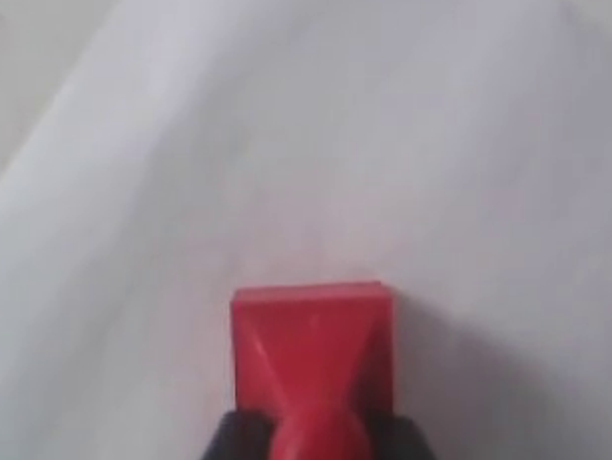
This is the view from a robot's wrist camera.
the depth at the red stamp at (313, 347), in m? 0.12 metres
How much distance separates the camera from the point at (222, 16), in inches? 5 inches
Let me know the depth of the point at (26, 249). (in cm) 14 centimetres
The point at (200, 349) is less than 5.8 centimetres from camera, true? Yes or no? no
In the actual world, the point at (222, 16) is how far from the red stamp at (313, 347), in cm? 5 centimetres
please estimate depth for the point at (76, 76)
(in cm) 14 centimetres
